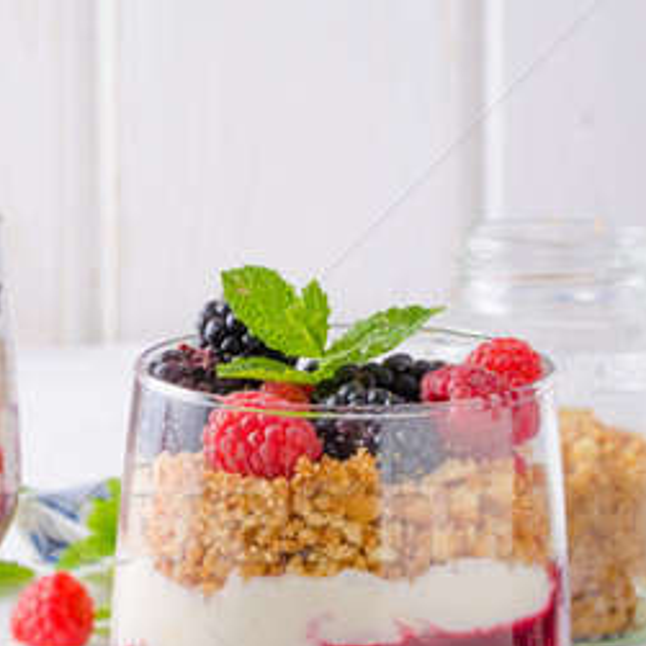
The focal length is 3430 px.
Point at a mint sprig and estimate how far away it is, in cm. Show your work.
Location: (307, 328)
Opposite edges: (235, 315), (418, 330)
Size in the image = √((418 - 235)² + (330 - 315)²) = 184 px
Real size ≈ 3.3 cm
Depth = focal length · real size / size in the image = 3430 · 3.3 / 184 = 61.5 cm
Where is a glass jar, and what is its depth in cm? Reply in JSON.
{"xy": [595, 400], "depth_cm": 80.1}
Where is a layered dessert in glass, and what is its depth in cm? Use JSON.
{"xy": [341, 626], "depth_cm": 59.8}
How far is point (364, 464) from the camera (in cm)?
59.2
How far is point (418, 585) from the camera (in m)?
0.60
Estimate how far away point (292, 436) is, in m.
0.59
